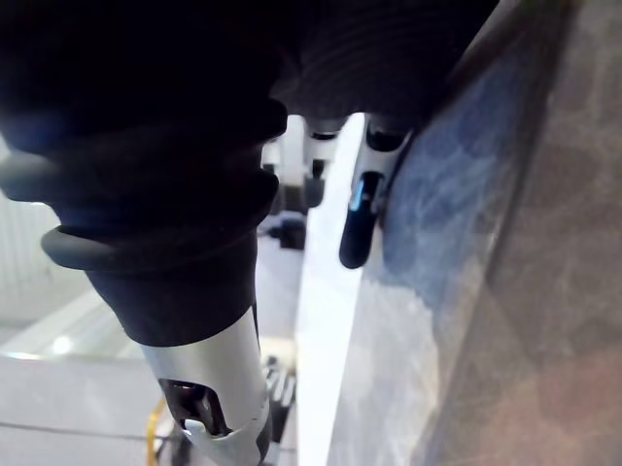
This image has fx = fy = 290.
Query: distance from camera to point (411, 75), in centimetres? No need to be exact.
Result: approximately 7 cm
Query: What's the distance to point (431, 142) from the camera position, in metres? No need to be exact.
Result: approximately 0.09 m
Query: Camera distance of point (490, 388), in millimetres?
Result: approximately 68 mm
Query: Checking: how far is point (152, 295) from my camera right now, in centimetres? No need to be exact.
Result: approximately 6 cm
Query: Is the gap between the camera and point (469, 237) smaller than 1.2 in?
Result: no
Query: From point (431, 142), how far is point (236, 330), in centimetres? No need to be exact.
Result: approximately 8 cm
